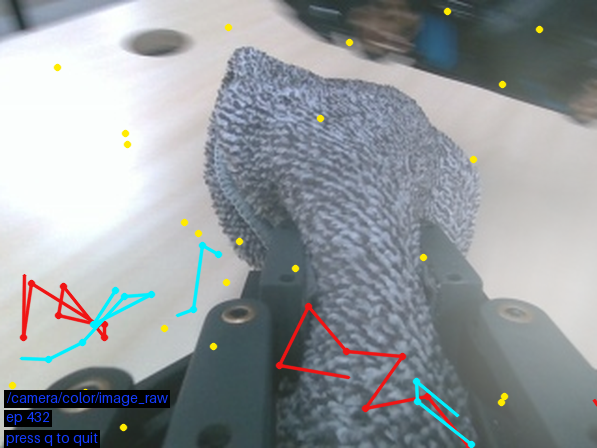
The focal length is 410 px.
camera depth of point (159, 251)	20 centimeters
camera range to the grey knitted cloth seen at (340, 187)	8 centimeters
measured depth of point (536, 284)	20 centimeters
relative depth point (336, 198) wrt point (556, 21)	-4 centimeters
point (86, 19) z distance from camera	35 centimeters
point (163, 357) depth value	17 centimeters
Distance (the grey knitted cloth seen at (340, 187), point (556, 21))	9 centimeters
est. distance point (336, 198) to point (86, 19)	38 centimeters
